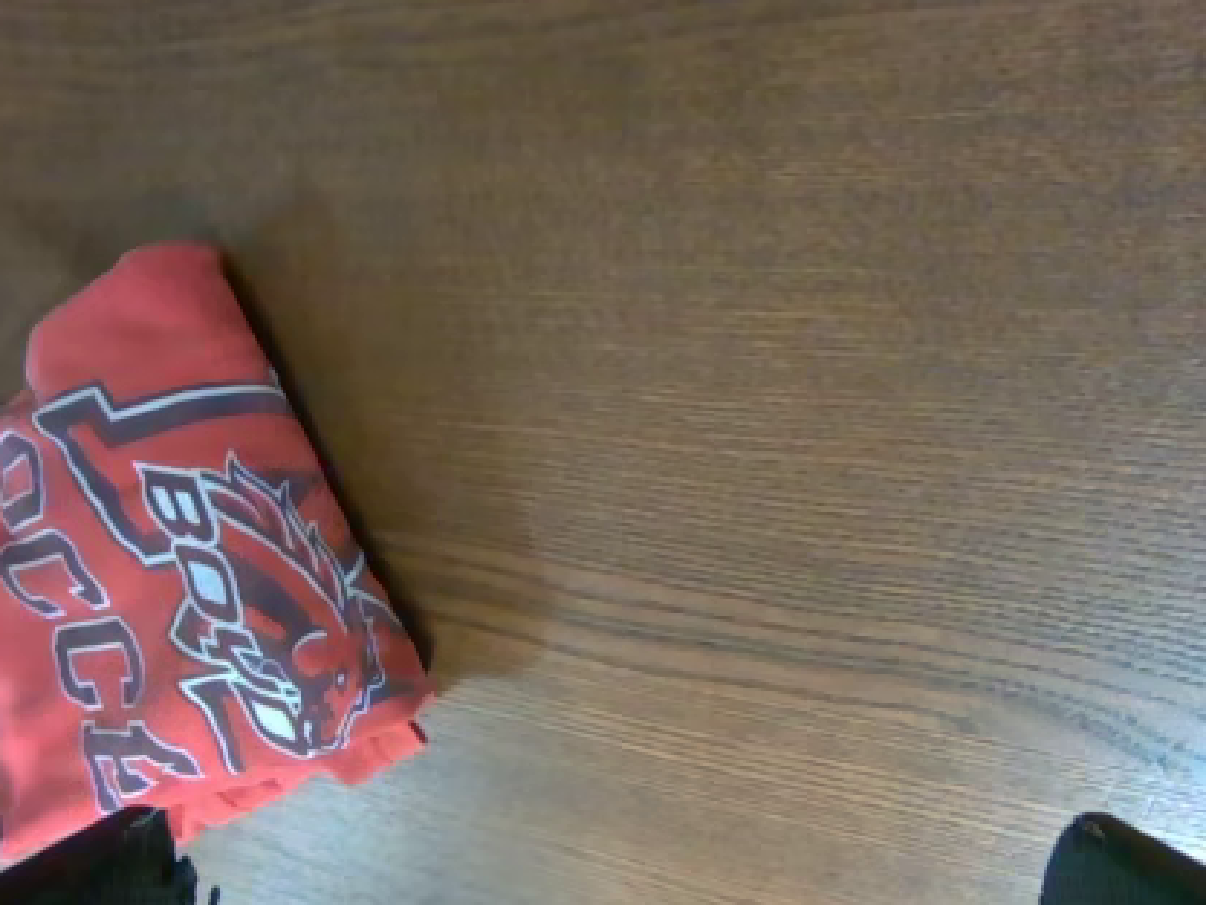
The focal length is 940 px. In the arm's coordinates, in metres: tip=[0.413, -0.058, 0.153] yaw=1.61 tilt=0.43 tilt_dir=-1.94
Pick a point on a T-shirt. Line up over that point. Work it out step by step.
T-shirt: at (111, 542)
Spot straight below the gripper: (864, 498)
Error right in the picture ≈ -0.215 m
Error up in the picture ≈ -0.026 m
Picture right, in the arm's axes = (cos(yaw), sin(yaw)) = (cos(1.61), sin(1.61)) = (-0.039, 0.999)
Picture up, in the arm's axes = (-sin(yaw), cos(yaw)) = (-0.999, -0.039)
Move = error right · picture right + error up · picture up = -0.215 · (-0.039, 0.999) + (-0.026) · (-0.999, -0.039) = (0.034, -0.214) m
New position = tip + move = (0.413, -0.058) + (0.034, -0.214) = (0.447, -0.272) m
Distance to move = √(0.034² + (-0.214)²) = 0.217 m
Lined up before the move (within 0.02 m)? 0.217 ≥ 0.02, so no
